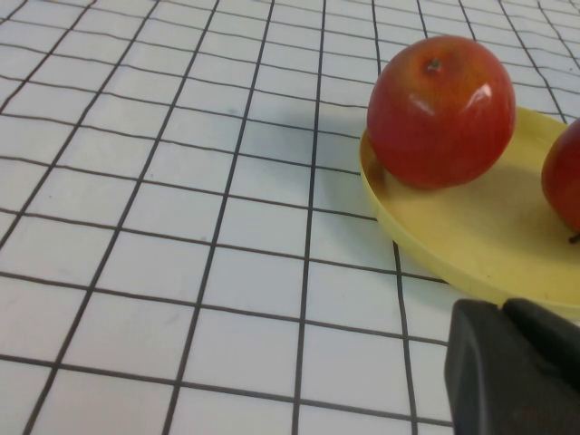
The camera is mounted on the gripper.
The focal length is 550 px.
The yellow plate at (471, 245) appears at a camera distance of 30 cm.
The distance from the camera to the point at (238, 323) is 25 cm.
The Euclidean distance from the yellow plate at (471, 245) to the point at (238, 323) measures 14 cm.
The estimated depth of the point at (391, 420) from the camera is 22 cm.
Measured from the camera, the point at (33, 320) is 23 cm away.
